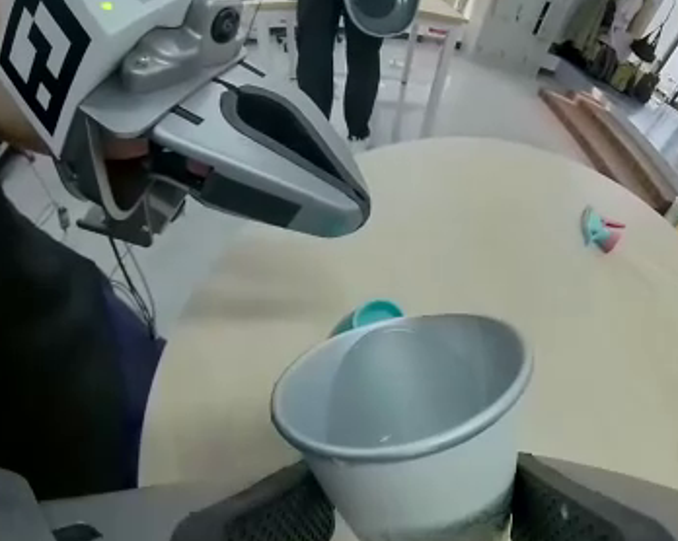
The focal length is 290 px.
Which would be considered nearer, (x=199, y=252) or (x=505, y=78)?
(x=199, y=252)

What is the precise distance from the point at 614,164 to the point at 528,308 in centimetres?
249.4

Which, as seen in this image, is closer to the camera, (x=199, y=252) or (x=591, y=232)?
(x=591, y=232)

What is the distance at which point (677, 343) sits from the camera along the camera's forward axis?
0.750ft

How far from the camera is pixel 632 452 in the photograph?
0.169 m

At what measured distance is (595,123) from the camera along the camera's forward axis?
1.969 metres

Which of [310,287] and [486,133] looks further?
[486,133]

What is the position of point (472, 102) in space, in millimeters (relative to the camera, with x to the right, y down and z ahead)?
(1024, -1456, 2171)

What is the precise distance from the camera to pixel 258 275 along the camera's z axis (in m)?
0.314

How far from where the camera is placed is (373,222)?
35.0 centimetres

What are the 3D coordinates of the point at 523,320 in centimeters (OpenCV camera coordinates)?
(19.3, 5.0, 26.8)

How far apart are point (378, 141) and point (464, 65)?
194.0cm

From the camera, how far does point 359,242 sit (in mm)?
334

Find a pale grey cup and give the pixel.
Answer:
[408,432]

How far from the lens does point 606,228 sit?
325mm

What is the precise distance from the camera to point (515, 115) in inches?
82.47

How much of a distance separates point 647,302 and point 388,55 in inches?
131.34

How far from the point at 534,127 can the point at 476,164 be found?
234.2cm
